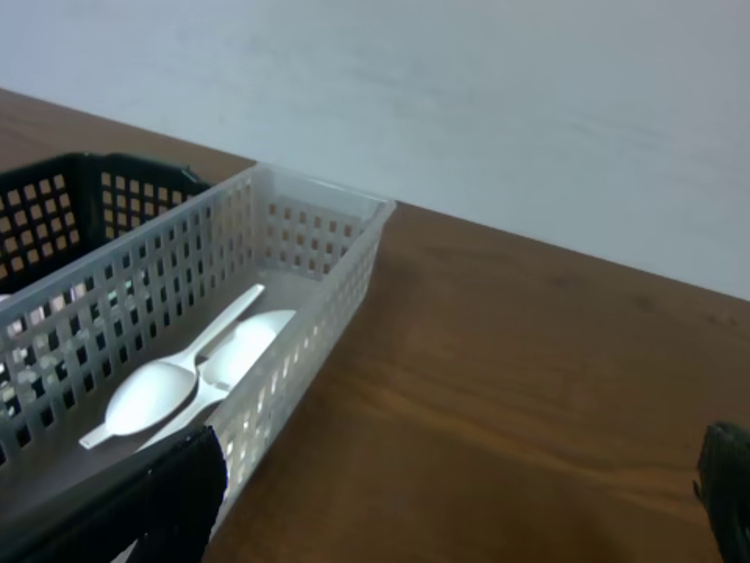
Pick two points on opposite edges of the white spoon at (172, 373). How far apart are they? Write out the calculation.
Real size ≈ 14.8 cm
Endpoints: (89, 448), (252, 303)
Apparent size = √((252 - 89)² + (448 - 303)²) = 218 px
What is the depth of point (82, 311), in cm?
26.2
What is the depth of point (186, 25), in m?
0.608
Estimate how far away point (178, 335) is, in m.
0.344
